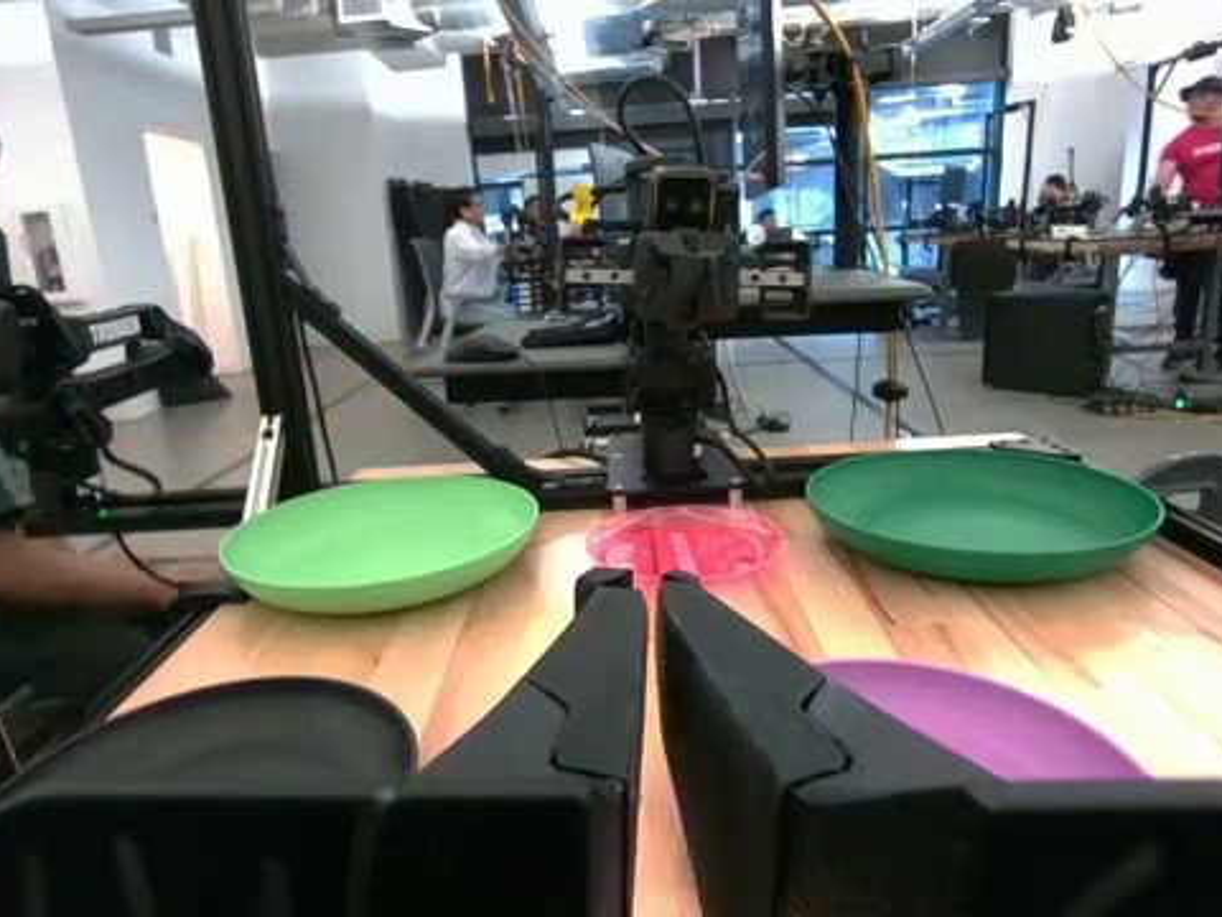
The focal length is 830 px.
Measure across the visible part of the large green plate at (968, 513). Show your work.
Physical size ~ 23.4 cm
Edges: (818, 517), (1162, 517)
Size in the image = 1162 - 818 = 344 px
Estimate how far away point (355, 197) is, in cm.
546.3
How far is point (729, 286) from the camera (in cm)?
57.1
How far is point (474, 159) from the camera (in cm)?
534.1
